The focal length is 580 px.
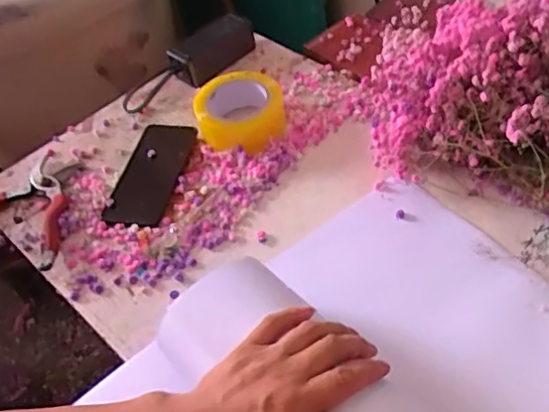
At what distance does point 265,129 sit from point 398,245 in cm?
24.4

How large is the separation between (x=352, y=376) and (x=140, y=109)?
0.576 m

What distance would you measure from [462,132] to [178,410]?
430 mm

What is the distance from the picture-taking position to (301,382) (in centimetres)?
41.9

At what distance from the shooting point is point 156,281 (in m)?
0.650

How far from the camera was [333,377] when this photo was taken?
42.5 cm

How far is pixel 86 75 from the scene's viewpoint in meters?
1.214

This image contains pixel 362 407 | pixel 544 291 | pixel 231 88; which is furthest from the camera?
pixel 231 88

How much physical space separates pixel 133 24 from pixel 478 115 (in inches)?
33.23

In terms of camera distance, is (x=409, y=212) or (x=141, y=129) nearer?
(x=409, y=212)

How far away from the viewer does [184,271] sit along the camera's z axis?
2.161 ft

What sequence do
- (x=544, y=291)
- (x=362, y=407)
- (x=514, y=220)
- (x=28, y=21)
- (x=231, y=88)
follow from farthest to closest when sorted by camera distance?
1. (x=28, y=21)
2. (x=231, y=88)
3. (x=514, y=220)
4. (x=544, y=291)
5. (x=362, y=407)

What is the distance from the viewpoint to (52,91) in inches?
47.82

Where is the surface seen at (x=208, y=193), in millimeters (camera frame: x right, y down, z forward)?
(-80, -16, 725)

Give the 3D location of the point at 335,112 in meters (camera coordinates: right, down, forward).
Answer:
(0.084, -0.129, 0.793)

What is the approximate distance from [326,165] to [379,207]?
0.111 meters

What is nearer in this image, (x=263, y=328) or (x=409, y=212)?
(x=263, y=328)

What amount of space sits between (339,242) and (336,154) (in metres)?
0.158

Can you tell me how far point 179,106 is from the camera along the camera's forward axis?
2.837 feet

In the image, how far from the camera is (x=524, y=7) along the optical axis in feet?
2.059

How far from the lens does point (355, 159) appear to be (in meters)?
0.733

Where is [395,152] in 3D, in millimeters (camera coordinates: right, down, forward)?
(142, -63, 668)

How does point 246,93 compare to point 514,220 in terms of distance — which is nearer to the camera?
point 514,220
